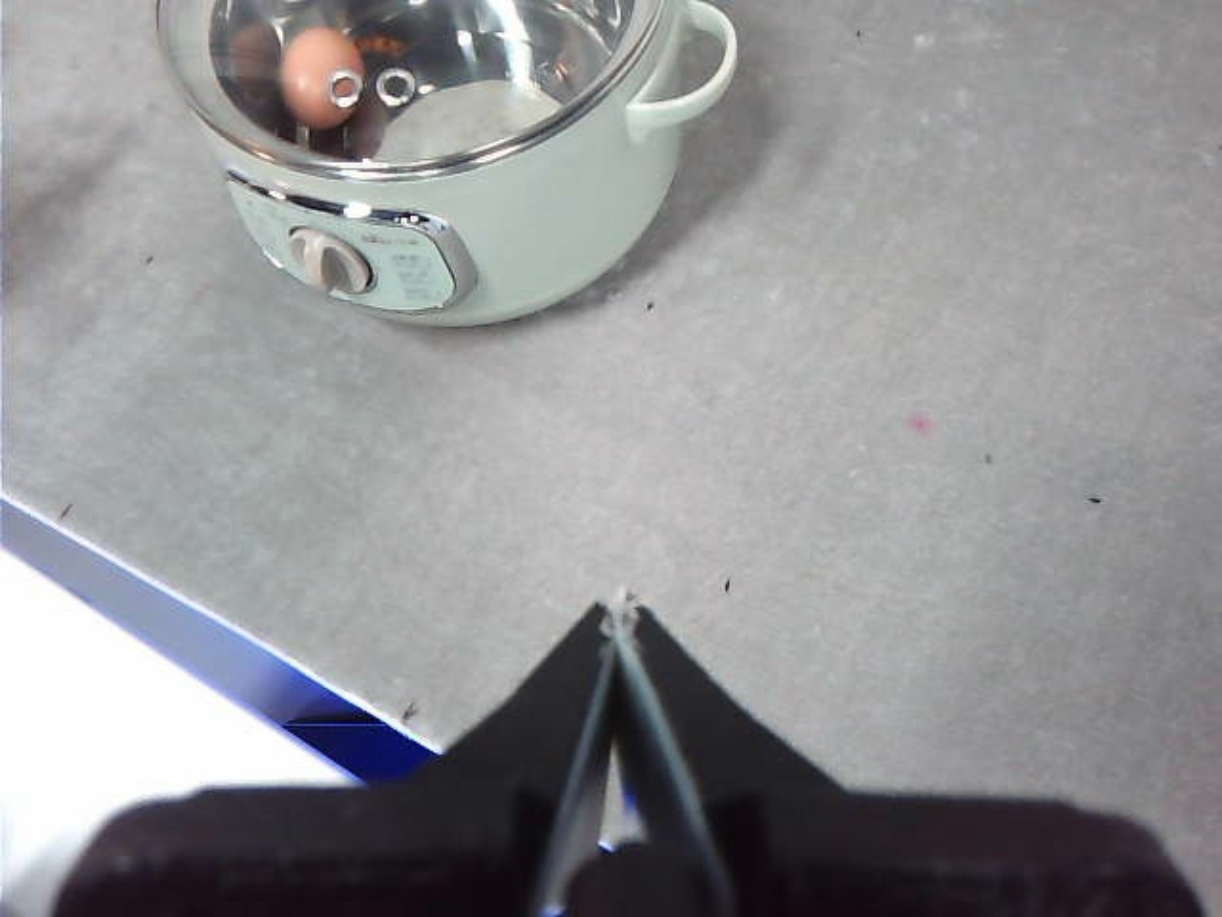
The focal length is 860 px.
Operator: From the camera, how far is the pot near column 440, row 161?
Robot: 35.6 centimetres
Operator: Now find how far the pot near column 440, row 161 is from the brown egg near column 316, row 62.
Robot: 14.6 centimetres
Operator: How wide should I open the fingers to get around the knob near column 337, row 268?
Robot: 3.8 centimetres
